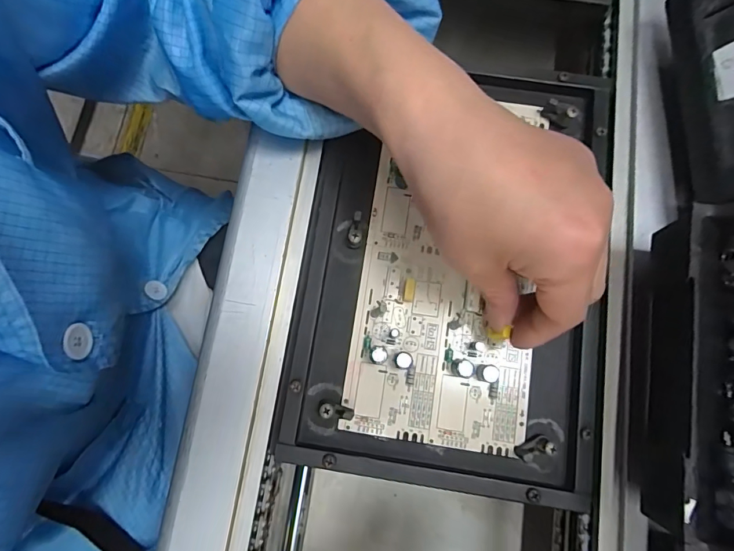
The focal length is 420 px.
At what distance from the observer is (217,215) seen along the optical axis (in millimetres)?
472

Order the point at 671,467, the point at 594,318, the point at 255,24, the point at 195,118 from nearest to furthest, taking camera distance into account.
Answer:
1. the point at 255,24
2. the point at 671,467
3. the point at 594,318
4. the point at 195,118

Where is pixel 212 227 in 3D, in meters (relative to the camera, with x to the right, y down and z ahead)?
(-0.169, -0.053, 0.456)

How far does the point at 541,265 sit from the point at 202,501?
205mm

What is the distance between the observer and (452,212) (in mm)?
166

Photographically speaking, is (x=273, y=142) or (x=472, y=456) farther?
(x=273, y=142)

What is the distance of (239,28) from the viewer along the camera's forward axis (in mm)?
187

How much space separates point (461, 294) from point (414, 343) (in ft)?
0.132

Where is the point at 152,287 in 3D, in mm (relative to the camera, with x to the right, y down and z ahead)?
(-203, 12, 396)

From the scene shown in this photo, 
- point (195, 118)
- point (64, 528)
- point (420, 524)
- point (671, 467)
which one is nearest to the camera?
point (671, 467)

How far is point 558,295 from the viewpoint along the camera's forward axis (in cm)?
16.9

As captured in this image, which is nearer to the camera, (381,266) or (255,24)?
(255,24)

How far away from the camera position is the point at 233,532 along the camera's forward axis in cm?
21.8

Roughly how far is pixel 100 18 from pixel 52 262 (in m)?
0.132

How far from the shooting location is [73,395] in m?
0.244

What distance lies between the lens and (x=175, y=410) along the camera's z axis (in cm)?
40.2

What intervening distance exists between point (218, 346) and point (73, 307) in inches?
3.15

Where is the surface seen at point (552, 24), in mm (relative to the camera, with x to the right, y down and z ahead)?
(132, -179, 297)

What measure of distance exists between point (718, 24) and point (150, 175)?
495 millimetres

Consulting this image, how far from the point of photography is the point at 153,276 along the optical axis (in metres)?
0.405

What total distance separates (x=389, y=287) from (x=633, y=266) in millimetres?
144

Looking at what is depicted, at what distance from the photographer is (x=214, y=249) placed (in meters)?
0.444

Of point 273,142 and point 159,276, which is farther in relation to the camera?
point 159,276
